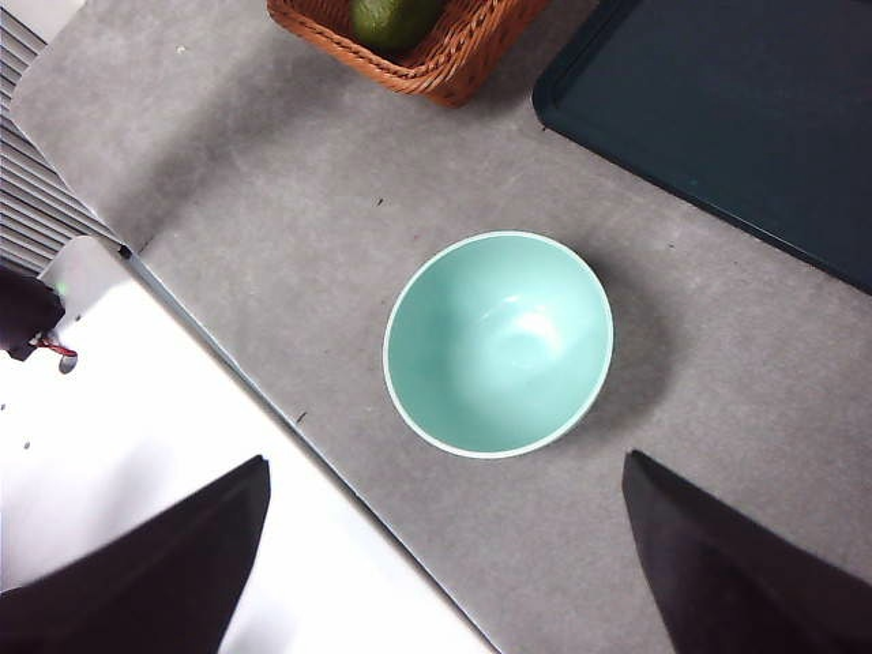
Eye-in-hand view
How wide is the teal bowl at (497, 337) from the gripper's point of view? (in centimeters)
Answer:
Around 11.7 centimeters across.
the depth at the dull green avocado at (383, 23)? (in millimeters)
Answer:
Looks like 433 millimeters.
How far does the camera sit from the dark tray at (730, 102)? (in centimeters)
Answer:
The camera is 36.0 centimeters from the dark tray at (730, 102).
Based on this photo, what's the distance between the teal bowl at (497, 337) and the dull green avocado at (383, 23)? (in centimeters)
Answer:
About 24.2 centimeters apart.
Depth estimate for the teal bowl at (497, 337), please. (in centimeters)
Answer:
It's 36.3 centimeters away.
